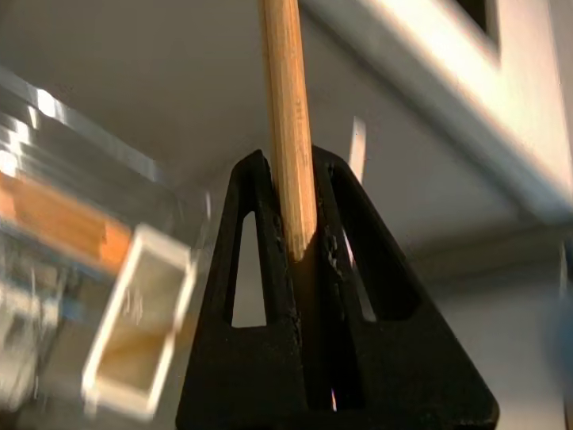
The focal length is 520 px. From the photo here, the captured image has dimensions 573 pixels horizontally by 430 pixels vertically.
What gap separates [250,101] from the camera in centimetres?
58.8

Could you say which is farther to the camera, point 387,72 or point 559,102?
point 559,102

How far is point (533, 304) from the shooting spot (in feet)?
2.537

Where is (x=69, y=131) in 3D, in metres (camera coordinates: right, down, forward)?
(-0.302, -0.115, 0.683)

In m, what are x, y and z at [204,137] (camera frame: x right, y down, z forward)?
(-0.110, -0.100, 0.659)

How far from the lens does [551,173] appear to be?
626 millimetres

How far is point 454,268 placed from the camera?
77.6 cm

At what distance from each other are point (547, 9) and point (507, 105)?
0.281 m

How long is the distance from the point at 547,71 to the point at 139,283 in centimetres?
60.1

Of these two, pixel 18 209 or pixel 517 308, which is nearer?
pixel 18 209

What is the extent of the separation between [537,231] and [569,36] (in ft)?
0.923

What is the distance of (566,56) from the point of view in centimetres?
71.2

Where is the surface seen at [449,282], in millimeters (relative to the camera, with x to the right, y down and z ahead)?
(237, 99, 780)

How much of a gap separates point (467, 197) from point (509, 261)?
10.4 cm

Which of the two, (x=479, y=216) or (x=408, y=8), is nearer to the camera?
(x=408, y=8)

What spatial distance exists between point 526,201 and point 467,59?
20.6 cm

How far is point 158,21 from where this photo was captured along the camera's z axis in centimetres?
50.3

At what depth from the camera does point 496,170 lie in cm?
62.7

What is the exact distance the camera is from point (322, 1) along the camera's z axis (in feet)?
1.413

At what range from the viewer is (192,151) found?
688mm

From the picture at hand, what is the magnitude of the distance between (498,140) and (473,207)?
6.35 inches
